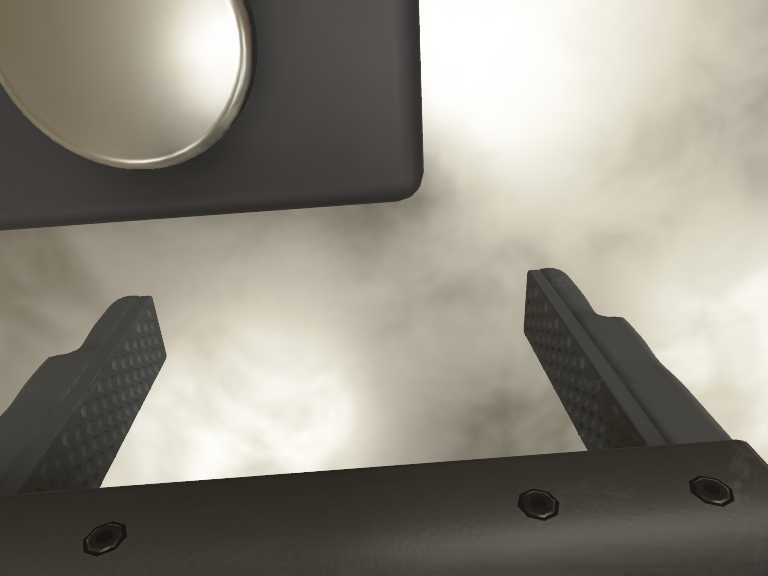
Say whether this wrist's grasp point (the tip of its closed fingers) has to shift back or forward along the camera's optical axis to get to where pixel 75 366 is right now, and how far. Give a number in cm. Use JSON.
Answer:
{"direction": "back", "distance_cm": 3.9}

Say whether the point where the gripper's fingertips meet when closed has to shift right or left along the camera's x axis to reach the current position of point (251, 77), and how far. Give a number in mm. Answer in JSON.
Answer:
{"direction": "left", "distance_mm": 24}

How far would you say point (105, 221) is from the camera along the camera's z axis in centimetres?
20.2

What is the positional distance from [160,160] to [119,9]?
3.7cm

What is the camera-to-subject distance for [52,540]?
0.068 metres

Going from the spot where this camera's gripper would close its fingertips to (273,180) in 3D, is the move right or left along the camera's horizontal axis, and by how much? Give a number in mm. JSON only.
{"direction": "left", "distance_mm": 26}

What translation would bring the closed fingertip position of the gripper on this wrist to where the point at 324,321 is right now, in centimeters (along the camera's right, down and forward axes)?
(-1.5, 0.8, 9.7)

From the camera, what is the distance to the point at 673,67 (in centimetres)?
22.2

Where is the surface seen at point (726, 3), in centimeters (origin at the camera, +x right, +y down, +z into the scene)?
(12.4, -10.3, 21.3)

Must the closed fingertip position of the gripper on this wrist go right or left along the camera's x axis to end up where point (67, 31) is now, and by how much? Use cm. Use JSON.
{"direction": "left", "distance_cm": 6.6}

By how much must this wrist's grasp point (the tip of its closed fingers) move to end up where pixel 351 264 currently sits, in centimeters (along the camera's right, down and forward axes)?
(-0.3, -1.7, 8.6)

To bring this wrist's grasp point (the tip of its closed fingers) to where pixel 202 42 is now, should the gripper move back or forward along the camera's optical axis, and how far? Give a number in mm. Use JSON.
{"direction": "back", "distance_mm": 18}

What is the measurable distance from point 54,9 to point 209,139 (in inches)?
1.77

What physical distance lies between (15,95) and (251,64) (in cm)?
6.0

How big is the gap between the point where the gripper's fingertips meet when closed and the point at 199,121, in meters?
0.064

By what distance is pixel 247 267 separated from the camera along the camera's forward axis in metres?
0.247

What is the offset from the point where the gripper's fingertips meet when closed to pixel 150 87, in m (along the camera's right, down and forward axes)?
(-0.048, -0.058, -0.015)

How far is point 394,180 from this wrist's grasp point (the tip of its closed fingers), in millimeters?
57

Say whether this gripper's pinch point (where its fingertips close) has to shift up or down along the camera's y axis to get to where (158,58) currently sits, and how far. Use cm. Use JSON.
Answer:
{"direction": "up", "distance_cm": 6.4}

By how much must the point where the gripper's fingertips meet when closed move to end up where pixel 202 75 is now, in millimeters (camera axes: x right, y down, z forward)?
(-35, -61, -15)
